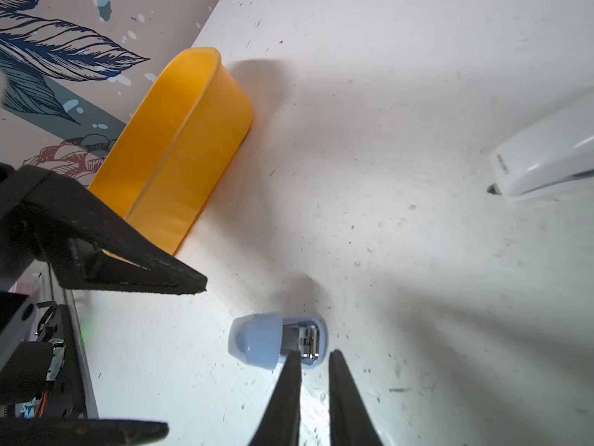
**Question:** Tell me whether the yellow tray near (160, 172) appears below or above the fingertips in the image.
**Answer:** Above

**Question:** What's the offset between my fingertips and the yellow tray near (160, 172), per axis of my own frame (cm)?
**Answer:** Left: 13.7 cm; up: 2.1 cm; forward: 16.0 cm

